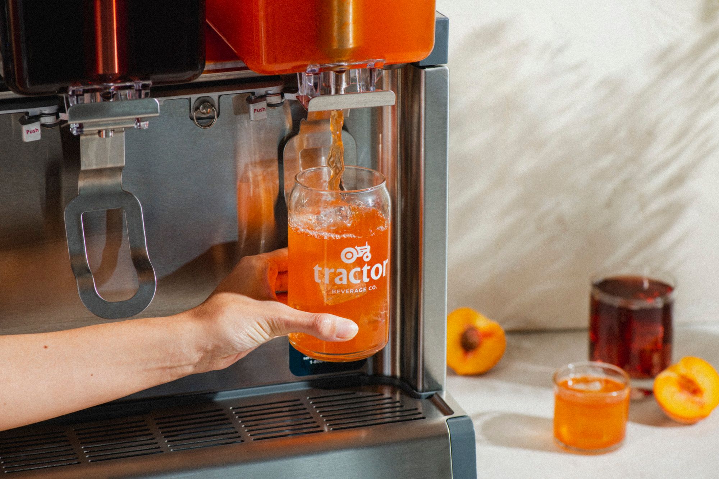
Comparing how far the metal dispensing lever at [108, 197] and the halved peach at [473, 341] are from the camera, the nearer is the metal dispensing lever.
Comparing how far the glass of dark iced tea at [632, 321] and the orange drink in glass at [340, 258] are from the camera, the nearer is the orange drink in glass.
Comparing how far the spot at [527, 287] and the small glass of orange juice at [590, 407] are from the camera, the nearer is the small glass of orange juice at [590, 407].
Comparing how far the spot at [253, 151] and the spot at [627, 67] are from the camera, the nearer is the spot at [253, 151].
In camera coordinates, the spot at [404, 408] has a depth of 100.7 centimeters.
